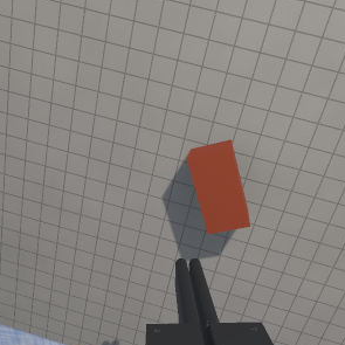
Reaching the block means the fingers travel 2.2 cm right, 3.1 cm up and 4.3 cm forward.
